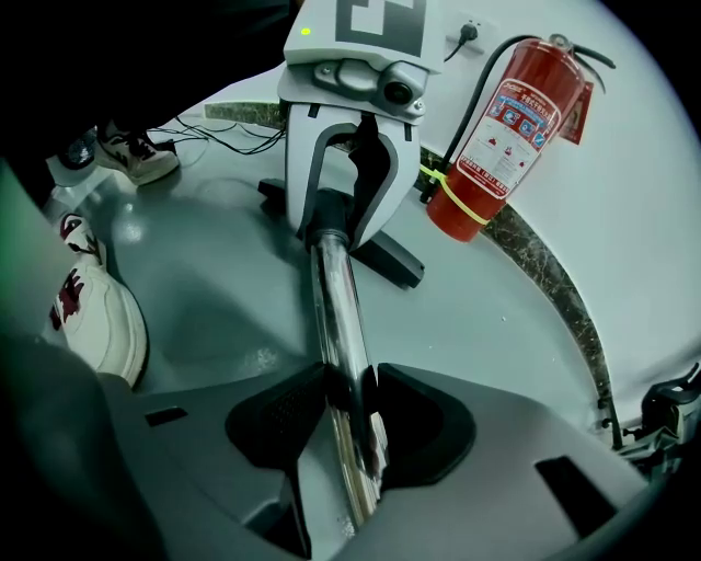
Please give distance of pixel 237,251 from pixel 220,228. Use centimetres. About 5 cm
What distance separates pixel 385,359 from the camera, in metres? About 0.16 m
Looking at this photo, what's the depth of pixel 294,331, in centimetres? About 15 cm
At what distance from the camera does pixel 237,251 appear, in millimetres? About 177 mm
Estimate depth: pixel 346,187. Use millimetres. About 306 mm
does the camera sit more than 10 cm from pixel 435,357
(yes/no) Yes
